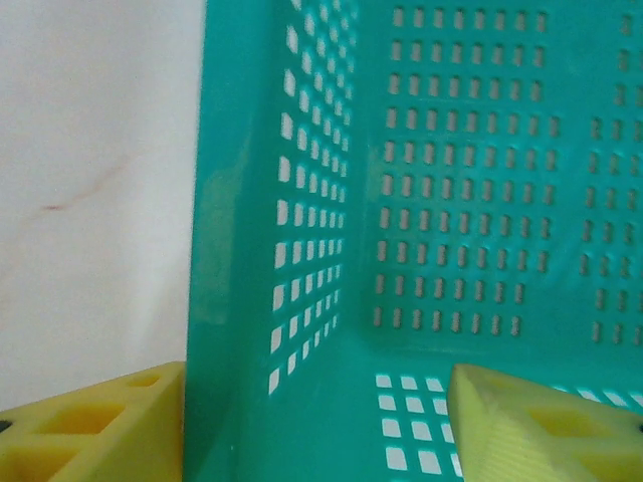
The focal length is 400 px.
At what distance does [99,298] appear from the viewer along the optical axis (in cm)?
19.0

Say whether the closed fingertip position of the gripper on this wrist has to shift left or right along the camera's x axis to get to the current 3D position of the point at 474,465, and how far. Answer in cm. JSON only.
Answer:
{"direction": "right", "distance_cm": 3.0}

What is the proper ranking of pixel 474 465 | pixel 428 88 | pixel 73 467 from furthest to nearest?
pixel 428 88
pixel 474 465
pixel 73 467

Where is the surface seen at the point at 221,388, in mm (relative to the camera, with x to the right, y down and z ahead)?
(-17, 26, 70)

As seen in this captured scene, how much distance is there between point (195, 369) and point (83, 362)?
6.20 inches

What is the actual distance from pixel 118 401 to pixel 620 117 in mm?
213

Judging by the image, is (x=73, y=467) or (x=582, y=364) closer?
(x=73, y=467)

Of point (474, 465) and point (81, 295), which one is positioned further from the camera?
point (81, 295)

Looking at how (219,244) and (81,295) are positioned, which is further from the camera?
(81,295)

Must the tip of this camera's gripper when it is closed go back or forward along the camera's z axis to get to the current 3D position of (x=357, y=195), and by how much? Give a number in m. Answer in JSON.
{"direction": "forward", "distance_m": 0.083}

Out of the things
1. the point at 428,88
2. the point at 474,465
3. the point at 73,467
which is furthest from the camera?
the point at 428,88

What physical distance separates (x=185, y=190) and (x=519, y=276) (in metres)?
0.160

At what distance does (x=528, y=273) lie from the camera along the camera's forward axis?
0.178 m

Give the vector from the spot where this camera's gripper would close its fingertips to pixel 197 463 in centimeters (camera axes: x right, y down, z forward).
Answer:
(-2.3, 0.6, -2.4)

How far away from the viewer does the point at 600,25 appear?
16.9 cm

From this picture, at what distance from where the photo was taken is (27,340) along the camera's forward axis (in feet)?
0.630

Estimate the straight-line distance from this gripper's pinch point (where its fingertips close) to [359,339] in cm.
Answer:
9.0

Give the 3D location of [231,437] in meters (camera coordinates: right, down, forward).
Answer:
(-0.016, 0.035, 0.071)

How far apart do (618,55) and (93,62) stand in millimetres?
238

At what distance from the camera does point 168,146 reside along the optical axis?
0.611ft

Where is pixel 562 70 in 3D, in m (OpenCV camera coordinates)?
(0.106, -0.075, 0.171)

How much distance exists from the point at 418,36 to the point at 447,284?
11.2cm

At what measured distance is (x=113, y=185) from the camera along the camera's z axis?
0.188 meters

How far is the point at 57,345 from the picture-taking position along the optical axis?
191 millimetres

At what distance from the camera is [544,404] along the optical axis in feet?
0.234

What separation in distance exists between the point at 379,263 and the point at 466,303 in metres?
0.044

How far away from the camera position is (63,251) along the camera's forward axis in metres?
0.190
